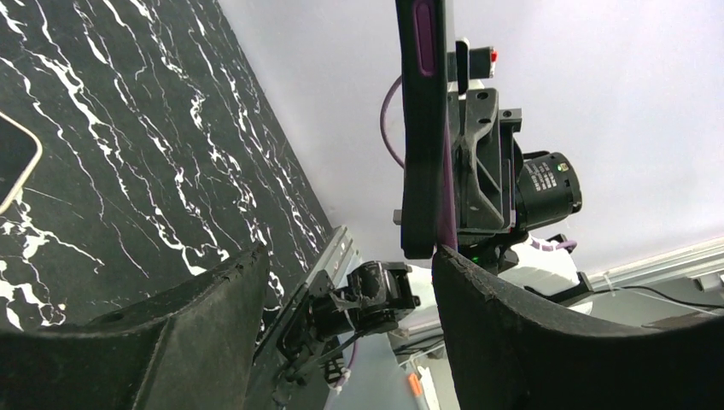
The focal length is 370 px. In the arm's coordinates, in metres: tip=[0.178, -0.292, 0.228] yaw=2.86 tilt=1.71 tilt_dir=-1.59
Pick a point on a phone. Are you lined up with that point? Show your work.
Phone: at (21, 149)
Spot straight below the gripper: (349, 252)
Gap right in the image ≈ -0.097 m
Gap up in the image ≈ 0.109 m
Image right, in the arm's axes = (cos(yaw), sin(yaw)) = (cos(2.86), sin(2.86)) = (-0.961, 0.278)
Image up, in the arm's axes = (-sin(yaw), cos(yaw)) = (-0.278, -0.961)
Move = gap right * image right + gap up * image up = -0.097 * (-0.961, 0.278) + 0.109 * (-0.278, -0.961) = (0.063, -0.132) m
Target = tip + move = (0.178, -0.292) + (0.063, -0.132) = (0.241, -0.424) m
Length of the move = sqrt(0.063^2 + (-0.132)^2) = 0.146 m
Lined up (within 0.02 m)? 0.146 >= 0.02, so no
